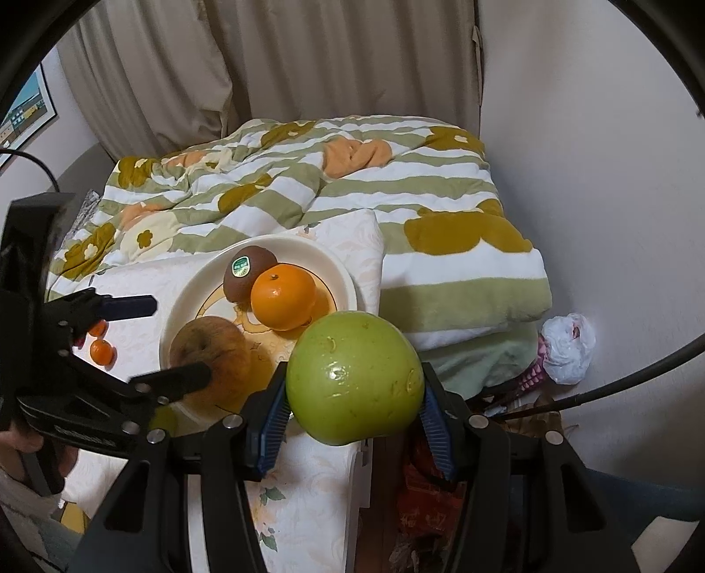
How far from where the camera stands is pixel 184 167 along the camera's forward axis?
2.804ft

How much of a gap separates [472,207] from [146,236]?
3.104 feet

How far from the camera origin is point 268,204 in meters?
0.581

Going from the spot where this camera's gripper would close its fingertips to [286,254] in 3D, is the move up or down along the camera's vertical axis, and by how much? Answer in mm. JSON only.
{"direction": "up", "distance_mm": 85}

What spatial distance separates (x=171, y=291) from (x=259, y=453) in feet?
1.064

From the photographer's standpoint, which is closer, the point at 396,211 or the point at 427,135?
the point at 396,211

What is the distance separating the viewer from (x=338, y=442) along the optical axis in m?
0.090

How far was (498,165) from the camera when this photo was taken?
84.0cm

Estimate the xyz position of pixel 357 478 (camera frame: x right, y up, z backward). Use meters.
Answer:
(0.002, -0.129, -0.167)

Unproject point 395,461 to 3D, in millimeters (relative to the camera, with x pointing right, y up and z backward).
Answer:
(120, -453, -667)

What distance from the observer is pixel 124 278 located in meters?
0.339

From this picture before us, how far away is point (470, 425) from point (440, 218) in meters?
0.439

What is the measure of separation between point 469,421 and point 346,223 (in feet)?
0.890

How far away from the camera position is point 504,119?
684 millimetres

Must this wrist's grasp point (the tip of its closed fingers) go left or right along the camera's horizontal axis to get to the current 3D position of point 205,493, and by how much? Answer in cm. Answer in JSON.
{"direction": "left", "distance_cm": 3.6}

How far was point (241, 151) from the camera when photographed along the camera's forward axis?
2.913ft

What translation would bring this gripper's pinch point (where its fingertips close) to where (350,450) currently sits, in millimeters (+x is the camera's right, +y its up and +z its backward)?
(-4, -71, -46)

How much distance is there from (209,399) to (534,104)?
37.06 inches

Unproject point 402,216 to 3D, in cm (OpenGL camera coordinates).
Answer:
(9.5, 16.4, -50.3)

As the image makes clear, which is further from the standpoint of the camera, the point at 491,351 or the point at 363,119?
the point at 363,119

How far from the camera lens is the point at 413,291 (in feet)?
1.335

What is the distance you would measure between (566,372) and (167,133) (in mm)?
1855

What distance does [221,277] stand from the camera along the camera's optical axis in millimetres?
279

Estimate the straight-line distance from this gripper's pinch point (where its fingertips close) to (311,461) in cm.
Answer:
10.3

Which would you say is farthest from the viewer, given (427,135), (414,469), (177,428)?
(427,135)

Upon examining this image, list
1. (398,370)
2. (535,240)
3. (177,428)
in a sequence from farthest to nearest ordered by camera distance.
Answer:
1. (535,240)
2. (177,428)
3. (398,370)

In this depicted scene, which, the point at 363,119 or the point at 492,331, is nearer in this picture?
the point at 492,331
